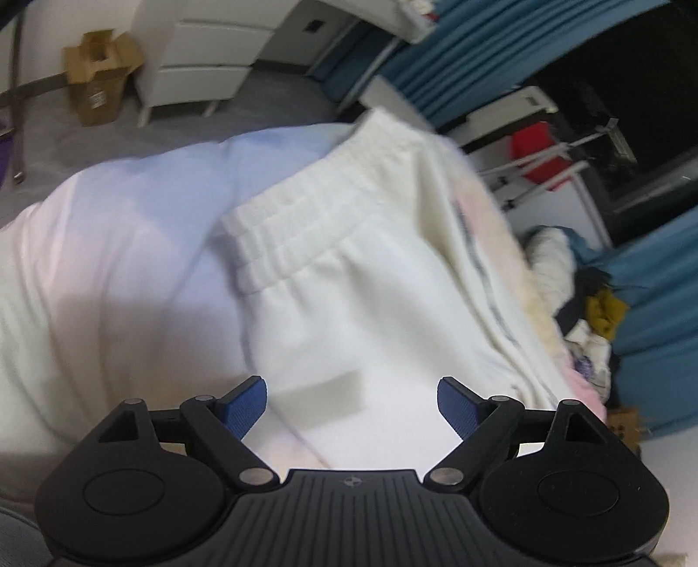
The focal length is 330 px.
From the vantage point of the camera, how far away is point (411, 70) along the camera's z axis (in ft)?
4.94

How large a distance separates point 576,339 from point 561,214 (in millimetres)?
753

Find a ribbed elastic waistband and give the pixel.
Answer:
(287, 235)

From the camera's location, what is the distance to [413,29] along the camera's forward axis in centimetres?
118.0

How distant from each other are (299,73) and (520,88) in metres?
1.32

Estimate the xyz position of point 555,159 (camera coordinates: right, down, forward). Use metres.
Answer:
(1.003, -0.717, 1.290)

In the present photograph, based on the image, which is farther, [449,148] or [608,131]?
[608,131]

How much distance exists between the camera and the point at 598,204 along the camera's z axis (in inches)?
55.28

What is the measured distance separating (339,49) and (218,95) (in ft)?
3.42

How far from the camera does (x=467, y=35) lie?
1265mm

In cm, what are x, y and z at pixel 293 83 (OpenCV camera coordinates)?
(-34.9, -130.6, 160.8)

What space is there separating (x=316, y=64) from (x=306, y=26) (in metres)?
0.36

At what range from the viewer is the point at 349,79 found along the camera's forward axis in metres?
1.67

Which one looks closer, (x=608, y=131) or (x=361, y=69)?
(x=608, y=131)

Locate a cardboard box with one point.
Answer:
(98, 73)

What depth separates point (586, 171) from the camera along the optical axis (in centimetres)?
136.9

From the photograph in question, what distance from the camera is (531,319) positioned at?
59.7cm

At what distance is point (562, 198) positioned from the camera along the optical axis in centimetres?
145.8

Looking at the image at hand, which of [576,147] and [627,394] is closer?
[576,147]
